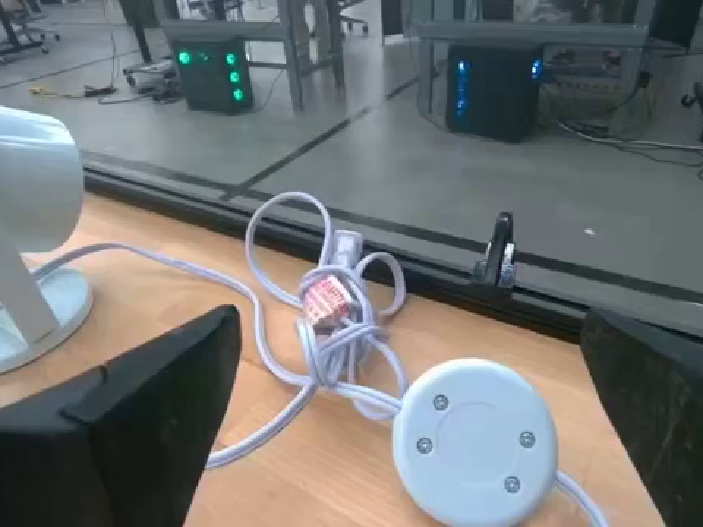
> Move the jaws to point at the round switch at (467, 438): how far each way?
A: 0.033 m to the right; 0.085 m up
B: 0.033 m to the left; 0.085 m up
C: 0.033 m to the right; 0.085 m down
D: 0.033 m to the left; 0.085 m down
C
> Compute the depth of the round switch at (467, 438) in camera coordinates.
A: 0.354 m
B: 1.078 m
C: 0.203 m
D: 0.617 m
C
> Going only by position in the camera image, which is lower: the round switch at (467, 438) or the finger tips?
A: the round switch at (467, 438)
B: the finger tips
A
